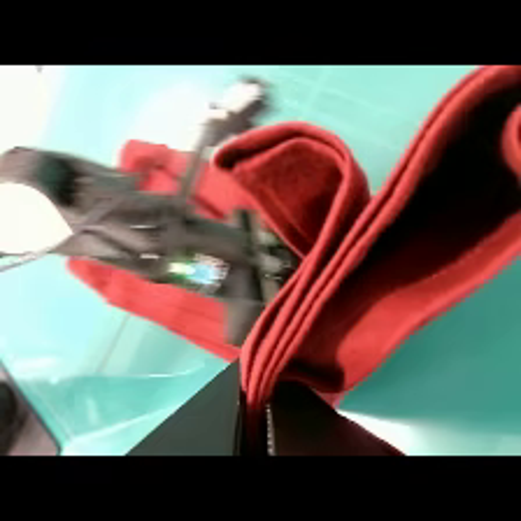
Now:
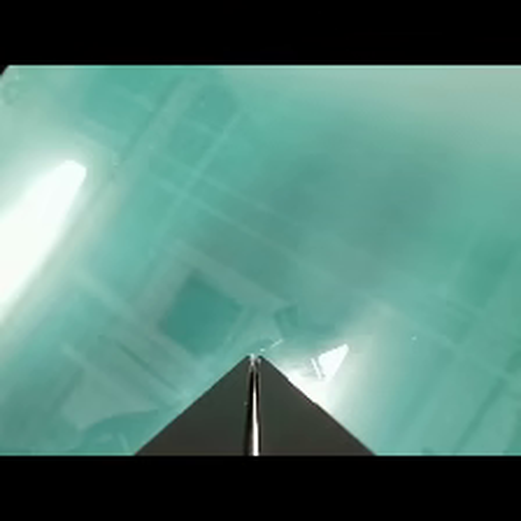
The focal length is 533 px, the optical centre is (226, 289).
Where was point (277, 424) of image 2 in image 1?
on the gripper
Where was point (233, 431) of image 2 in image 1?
on the gripper
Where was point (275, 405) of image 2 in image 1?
on the gripper
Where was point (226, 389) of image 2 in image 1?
on the gripper
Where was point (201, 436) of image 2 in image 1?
on the gripper
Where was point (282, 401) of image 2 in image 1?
on the gripper
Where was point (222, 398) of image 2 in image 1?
on the gripper
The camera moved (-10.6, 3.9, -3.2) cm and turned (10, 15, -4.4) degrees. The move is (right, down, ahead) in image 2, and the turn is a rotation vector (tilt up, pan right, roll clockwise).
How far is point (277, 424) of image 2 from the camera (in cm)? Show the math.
In image 1: it moves with the camera, so can't triangulate
Depth by eye ≈ 12.4 cm
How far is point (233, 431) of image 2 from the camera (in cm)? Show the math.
In image 1: it moves with the camera, so can't triangulate
Depth by eye ≈ 11.6 cm
